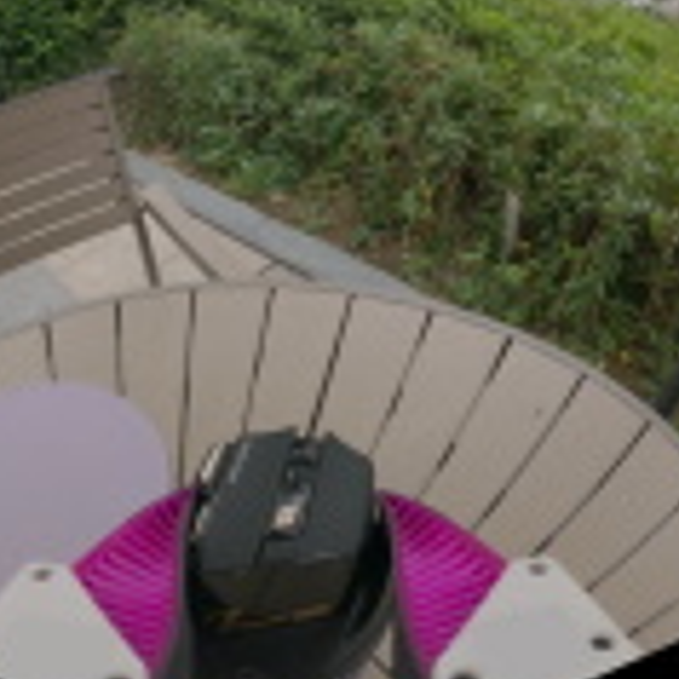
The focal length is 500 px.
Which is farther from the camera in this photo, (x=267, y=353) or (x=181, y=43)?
(x=181, y=43)

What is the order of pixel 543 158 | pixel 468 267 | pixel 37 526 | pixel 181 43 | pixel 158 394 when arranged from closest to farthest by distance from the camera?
pixel 37 526 < pixel 158 394 < pixel 543 158 < pixel 468 267 < pixel 181 43

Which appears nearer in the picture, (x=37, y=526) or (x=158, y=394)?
(x=37, y=526)

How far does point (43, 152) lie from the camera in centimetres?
73.5

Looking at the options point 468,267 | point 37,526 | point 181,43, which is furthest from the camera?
point 181,43

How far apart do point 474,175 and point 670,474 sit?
1.493m

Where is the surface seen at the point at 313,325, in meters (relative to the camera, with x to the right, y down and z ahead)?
(-0.021, -0.012, 0.423)

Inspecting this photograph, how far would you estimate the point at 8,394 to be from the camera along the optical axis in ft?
1.134

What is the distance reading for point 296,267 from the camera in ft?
5.609

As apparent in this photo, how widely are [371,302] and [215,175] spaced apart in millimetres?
1975

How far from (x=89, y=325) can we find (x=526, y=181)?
1.414 m

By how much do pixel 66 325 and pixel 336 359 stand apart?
249mm

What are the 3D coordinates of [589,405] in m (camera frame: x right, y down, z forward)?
(0.201, 0.055, 0.366)

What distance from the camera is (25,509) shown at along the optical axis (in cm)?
27.5

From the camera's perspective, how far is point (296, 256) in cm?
175.1

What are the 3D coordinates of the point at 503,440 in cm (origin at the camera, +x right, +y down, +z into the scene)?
(11.9, 7.3, 34.6)

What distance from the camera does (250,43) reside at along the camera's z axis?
6.925 feet

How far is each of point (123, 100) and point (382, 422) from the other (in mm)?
2767

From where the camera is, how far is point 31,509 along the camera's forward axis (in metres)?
0.276

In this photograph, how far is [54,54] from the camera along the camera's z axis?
8.031 feet

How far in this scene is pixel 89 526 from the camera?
0.896ft

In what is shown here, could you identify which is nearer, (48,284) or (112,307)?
(112,307)

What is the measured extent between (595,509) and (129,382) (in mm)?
360
